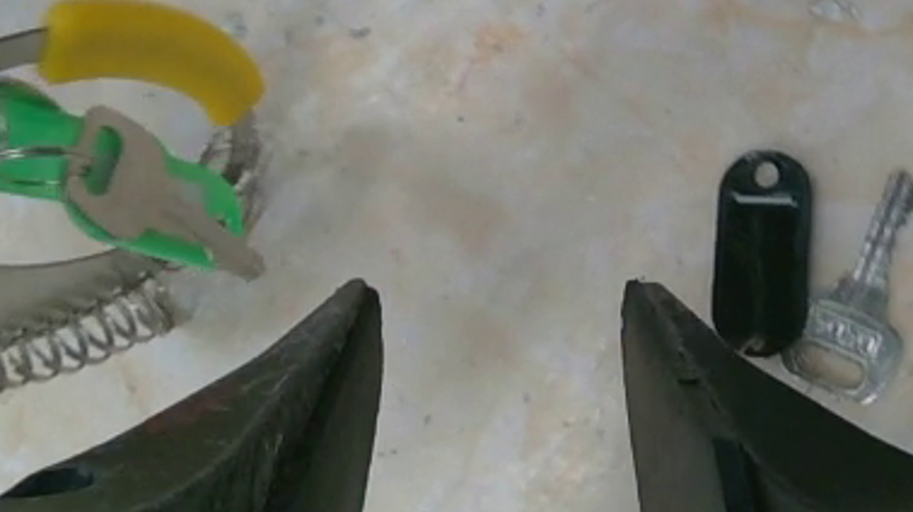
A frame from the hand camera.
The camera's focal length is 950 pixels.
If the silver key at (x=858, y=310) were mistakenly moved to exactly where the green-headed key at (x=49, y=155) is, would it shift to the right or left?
Left
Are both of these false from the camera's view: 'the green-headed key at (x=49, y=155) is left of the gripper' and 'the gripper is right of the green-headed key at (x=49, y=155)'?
No
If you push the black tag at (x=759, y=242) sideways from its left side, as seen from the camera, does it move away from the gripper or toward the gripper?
Away from the gripper
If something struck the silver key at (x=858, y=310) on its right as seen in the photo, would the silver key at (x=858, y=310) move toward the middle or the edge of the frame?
The middle
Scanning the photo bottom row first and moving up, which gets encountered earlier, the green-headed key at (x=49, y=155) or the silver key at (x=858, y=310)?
The silver key
